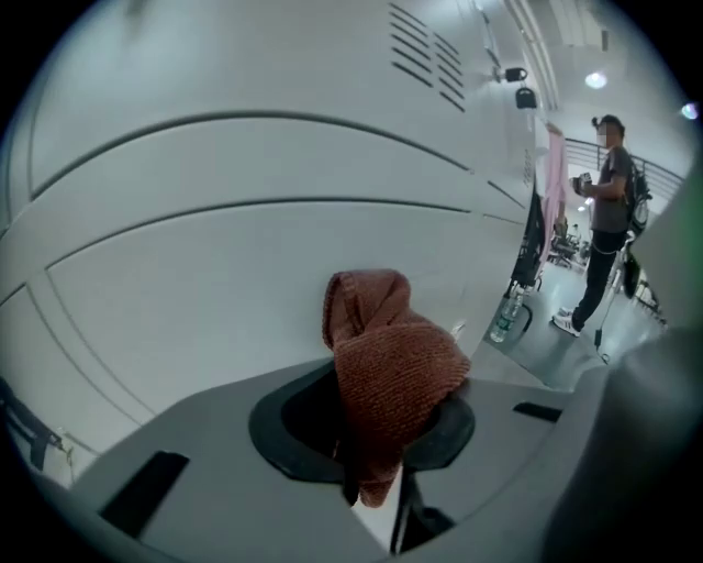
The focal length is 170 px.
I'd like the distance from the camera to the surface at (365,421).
6.4 cm.
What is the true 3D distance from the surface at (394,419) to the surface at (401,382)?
1.8 cm.
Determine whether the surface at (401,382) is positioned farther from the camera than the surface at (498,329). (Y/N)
N.
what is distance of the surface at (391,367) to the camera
7.0 cm.
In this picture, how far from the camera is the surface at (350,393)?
7.0 cm.
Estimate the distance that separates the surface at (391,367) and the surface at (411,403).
1.8 cm.
